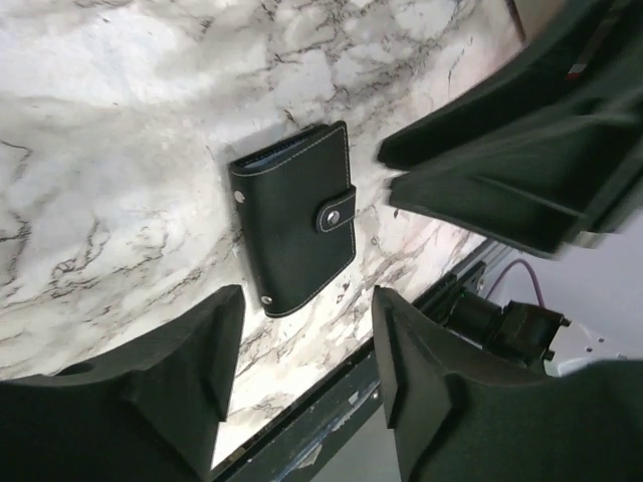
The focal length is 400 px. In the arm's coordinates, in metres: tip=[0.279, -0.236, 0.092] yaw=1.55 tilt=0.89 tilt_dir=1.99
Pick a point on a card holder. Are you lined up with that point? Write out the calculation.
Card holder: pixel (293, 191)
Going straight down, the gripper lands at: (191, 229)
Offset right in the picture ≈ 0.051 m
Offset up in the picture ≈ 0.010 m
Picture right, in the arm's axes = (cos(yaw), sin(yaw)) = (cos(1.55), sin(1.55)) = (0.021, 1.000)
Picture up, in the arm's axes = (-sin(yaw), cos(yaw)) = (-1.000, 0.021)
Move = offset right × picture right + offset up × picture up = 0.051 × (0.021, 1.000) + 0.010 × (-1.000, 0.021) = (-0.009, 0.051) m
Target = tip + move = (0.279, -0.236) + (-0.009, 0.051) = (0.270, -0.185) m
Distance to move = √((-0.009)² + 0.051²) = 0.052 m
Lined up (within 0.02 m)? 0.052 ≥ 0.02, so no
